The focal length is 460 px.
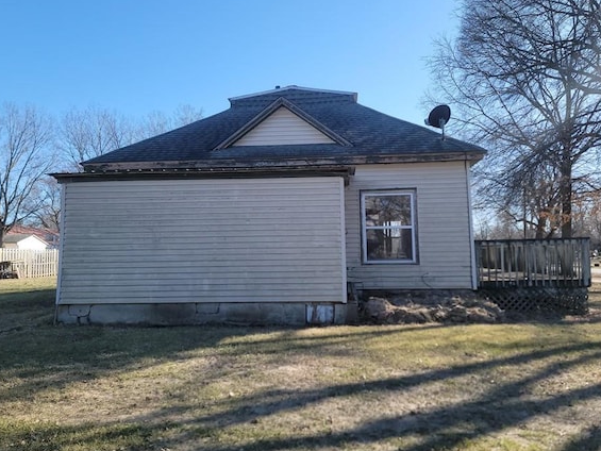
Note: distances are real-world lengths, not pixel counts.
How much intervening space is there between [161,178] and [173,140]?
4711mm

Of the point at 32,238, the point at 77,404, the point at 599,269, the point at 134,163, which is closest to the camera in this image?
the point at 77,404

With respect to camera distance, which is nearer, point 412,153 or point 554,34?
point 412,153

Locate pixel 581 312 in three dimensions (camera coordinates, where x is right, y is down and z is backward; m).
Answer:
(6.56, 2.02, -10.58)

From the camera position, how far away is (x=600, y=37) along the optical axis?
1353cm

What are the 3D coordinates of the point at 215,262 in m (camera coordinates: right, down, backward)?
(-1.68, 0.72, -9.15)

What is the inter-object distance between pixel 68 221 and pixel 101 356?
369cm

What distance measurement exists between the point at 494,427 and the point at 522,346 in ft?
11.2

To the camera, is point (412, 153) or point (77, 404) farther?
point (412, 153)

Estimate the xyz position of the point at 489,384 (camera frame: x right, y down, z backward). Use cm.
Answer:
(216, 181, -522)

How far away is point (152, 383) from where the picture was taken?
5.48 meters

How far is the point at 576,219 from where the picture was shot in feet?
72.3

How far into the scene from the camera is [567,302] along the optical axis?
10.7 metres

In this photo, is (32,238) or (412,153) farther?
(32,238)

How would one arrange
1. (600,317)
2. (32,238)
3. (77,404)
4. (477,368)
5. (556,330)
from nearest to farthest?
1. (77,404)
2. (477,368)
3. (556,330)
4. (600,317)
5. (32,238)

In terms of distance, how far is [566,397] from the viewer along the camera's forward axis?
4.76 m

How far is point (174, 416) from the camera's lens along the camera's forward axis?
437 centimetres

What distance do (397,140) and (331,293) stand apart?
4.89 meters

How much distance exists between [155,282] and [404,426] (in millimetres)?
6357

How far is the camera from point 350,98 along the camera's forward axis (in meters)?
15.6

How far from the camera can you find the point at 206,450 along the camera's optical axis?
363cm

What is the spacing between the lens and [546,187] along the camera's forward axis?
1471cm

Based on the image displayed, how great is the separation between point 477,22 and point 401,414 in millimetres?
14436
